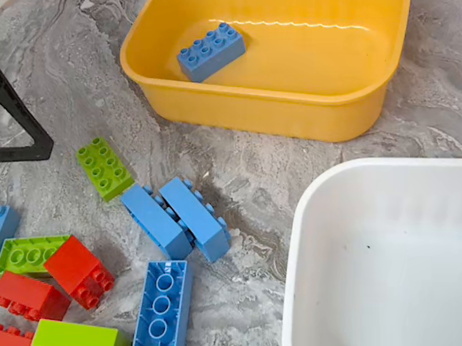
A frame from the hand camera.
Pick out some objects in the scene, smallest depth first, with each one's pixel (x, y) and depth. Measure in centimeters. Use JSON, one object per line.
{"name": "blue toy brick", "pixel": [208, 232], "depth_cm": 35.6}
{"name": "red toy brick", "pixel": [81, 275], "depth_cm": 36.0}
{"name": "blue toy brick", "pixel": [148, 210], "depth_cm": 38.1}
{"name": "green toy brick", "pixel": [101, 165], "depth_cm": 44.7}
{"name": "blue toy brick", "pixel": [223, 45], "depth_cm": 47.6}

